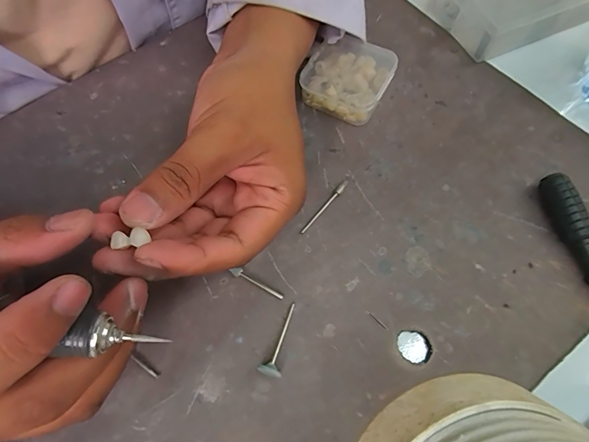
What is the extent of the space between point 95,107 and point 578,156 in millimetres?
334

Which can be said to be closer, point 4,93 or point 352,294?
point 352,294

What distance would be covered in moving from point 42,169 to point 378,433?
258 millimetres

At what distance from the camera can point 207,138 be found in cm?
16.0

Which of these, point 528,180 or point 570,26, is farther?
point 570,26

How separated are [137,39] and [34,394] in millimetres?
253

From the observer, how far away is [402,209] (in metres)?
0.232

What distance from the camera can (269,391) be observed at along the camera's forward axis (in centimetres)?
19.2

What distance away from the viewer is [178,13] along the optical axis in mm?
283

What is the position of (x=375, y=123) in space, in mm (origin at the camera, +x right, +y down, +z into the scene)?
(58, -69, 260)

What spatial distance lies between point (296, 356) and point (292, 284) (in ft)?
0.129

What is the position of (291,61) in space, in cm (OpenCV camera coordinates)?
(-0.2, -8.8, 20.0)

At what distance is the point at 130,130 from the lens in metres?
0.254

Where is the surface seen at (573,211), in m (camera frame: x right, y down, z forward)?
(0.160, -0.005, 0.213)

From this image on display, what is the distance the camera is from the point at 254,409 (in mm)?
188

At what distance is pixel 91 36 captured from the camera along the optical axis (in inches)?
9.63

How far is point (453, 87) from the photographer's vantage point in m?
0.270

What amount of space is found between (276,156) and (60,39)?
0.182 m

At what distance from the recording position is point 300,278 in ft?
0.704

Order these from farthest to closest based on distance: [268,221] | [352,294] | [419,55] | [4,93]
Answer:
[419,55]
[4,93]
[352,294]
[268,221]

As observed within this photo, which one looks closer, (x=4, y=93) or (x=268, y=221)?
(x=268, y=221)

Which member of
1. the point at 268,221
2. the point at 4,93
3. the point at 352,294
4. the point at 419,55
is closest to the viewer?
the point at 268,221

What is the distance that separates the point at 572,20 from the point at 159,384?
385 millimetres
